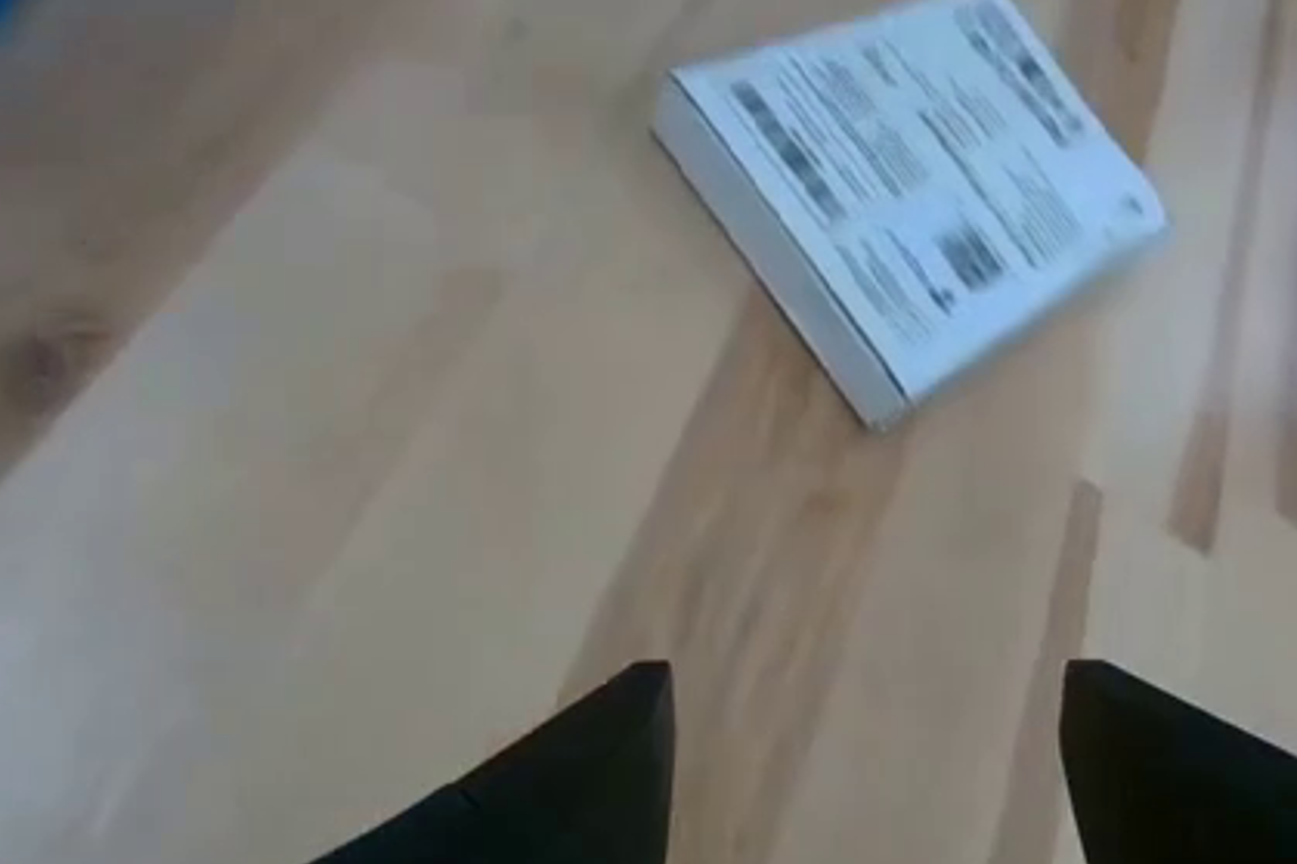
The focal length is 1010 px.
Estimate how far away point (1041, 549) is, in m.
0.228
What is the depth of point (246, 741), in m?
0.147
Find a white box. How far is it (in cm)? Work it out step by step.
Position in the image: (914, 178)
Edge pixels: (814, 36), (1024, 327)
Span in the image = sqrt((1024 - 814)^2 + (327 - 36)^2) = 359 px
Physical span: about 8.3 cm
Depth = focal length * physical span / span in the image = 1010 * 8.3 / 359 = 23.4 cm
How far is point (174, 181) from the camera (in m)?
0.170
